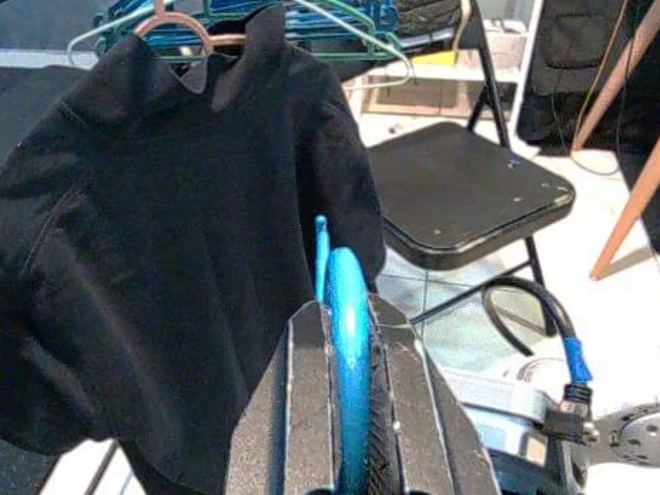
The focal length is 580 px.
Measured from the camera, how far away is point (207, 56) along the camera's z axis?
45.5 cm

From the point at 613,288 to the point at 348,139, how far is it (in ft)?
3.284

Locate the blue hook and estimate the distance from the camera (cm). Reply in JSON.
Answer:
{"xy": [345, 348], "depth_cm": 8.6}

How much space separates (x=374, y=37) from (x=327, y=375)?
60.6 centimetres

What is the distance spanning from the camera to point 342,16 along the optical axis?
620 millimetres

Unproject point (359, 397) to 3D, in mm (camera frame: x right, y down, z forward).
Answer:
(4, 21, 83)

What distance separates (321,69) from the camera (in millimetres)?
555

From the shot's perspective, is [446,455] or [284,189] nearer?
[446,455]

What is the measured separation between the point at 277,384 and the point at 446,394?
0.077ft

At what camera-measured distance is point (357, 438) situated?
8.0 cm

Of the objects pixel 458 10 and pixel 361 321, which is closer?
pixel 361 321

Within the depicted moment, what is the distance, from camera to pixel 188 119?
45.9cm

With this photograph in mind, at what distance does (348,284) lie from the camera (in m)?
0.097

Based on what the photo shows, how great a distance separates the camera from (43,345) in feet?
1.420

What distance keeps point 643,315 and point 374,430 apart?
54.78 inches

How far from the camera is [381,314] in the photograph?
3.74 inches

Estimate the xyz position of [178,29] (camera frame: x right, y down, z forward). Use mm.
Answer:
(-133, -192, 500)

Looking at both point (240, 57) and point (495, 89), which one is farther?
point (495, 89)
